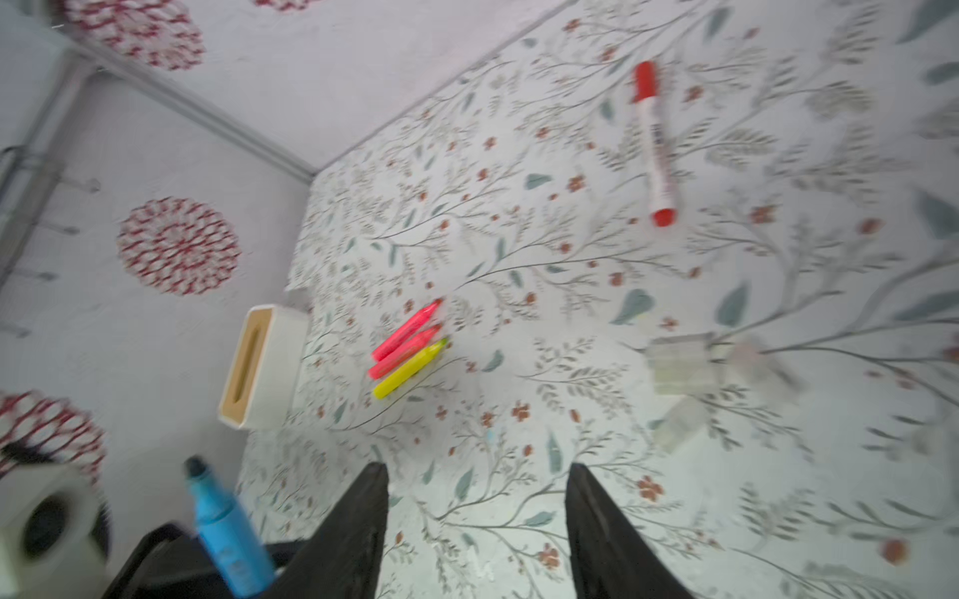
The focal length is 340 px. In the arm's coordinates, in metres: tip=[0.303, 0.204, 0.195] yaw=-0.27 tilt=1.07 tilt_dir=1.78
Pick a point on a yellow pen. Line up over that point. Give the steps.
Yellow pen: pixel (410, 368)
Where the gripper would land: (649, 465)
Offset right in the picture ≈ -0.225 m
Offset up in the picture ≈ 0.089 m
Picture right, in the arm's axes = (cos(yaw), sin(yaw)) = (cos(-0.27), sin(-0.27)) = (0.964, -0.267)
Picture up, in the arm's axes = (-sin(yaw), cos(yaw)) = (0.267, 0.964)
Move = offset right * picture right + offset up * picture up = -0.225 * (0.964, -0.267) + 0.089 * (0.267, 0.964) = (-0.193, 0.146) m
Goal = tip + move = (0.303, 0.204) + (-0.193, 0.146) = (0.110, 0.350) m
Length of the move = sqrt((-0.193)^2 + 0.146^2) = 0.242 m
Lined up already (within 0.02 m)? 0.242 >= 0.02, so no
